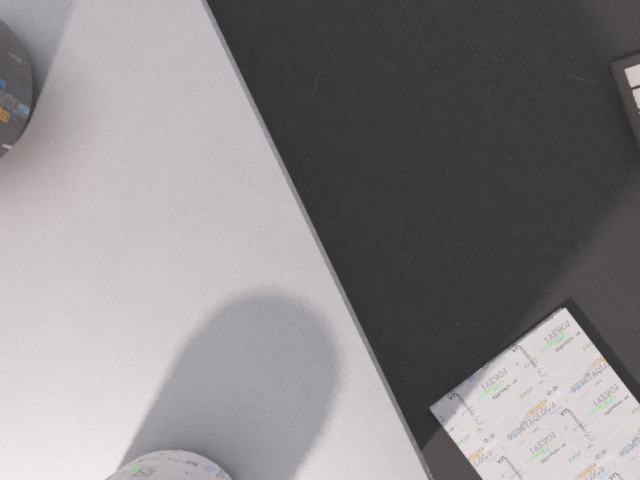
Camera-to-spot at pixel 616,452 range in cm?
103.7 cm

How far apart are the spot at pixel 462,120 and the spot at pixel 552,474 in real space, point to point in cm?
30.7 cm

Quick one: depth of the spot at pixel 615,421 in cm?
103.9 cm

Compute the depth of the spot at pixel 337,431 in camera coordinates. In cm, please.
58.8 cm

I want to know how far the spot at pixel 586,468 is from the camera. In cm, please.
103.7 cm

